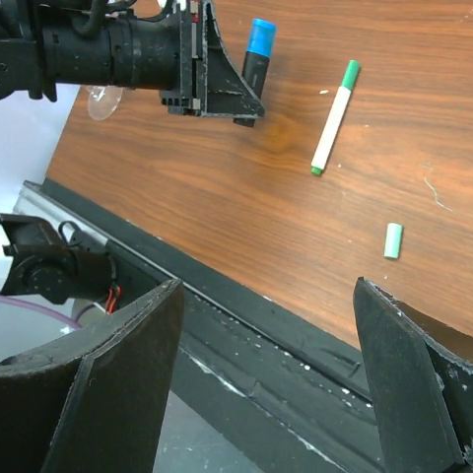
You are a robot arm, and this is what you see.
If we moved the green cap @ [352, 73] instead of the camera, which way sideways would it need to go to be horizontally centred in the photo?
Left.
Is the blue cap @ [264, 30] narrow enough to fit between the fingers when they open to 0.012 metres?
No.
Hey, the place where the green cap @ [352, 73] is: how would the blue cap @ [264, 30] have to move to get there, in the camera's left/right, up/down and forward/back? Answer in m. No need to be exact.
Right by 0.09 metres, down by 0.04 metres, forward by 0.00 metres.
